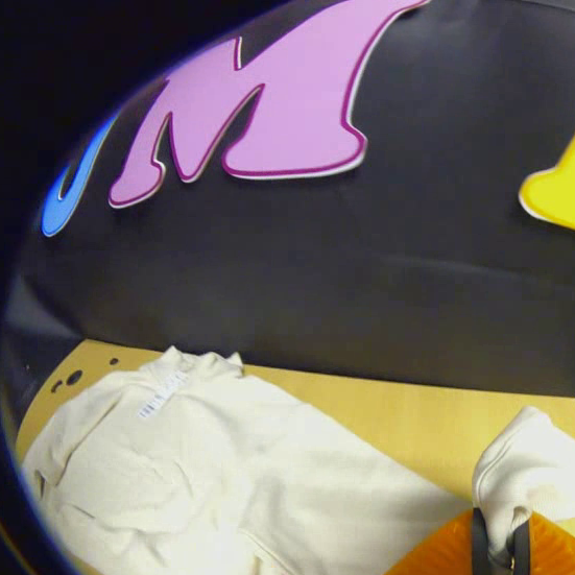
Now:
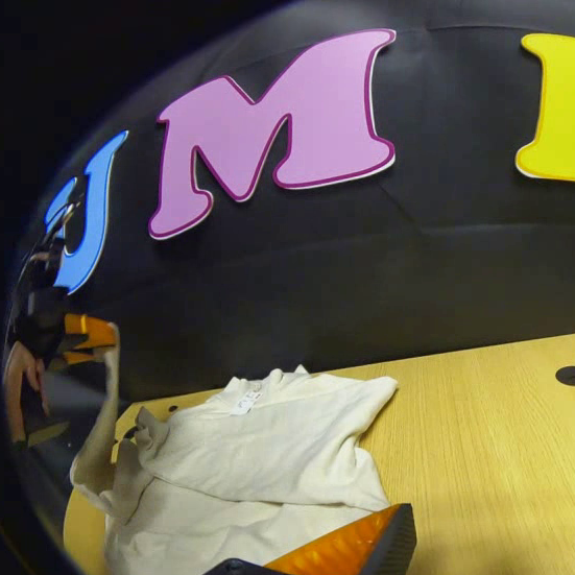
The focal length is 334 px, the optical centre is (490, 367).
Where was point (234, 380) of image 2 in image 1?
[172, 349]
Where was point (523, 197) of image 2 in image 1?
[516, 239]
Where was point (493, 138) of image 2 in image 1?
[502, 153]
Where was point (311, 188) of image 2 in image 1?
[258, 179]
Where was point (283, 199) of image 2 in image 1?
[230, 188]
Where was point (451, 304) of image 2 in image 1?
[396, 340]
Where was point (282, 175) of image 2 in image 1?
[231, 159]
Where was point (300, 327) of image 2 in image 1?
[236, 324]
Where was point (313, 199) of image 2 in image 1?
[262, 194]
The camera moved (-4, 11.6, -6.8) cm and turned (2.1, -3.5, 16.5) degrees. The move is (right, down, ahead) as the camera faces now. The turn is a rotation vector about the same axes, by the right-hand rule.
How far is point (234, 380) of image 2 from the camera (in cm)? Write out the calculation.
Match in image 1: (172, 349)
Lens distortion: too large to triangulate
Depth ≈ 47.3 cm
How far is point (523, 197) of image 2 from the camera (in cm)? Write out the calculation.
Match in image 1: (516, 239)
Lens distortion: too large to triangulate
Depth ≈ 39.5 cm
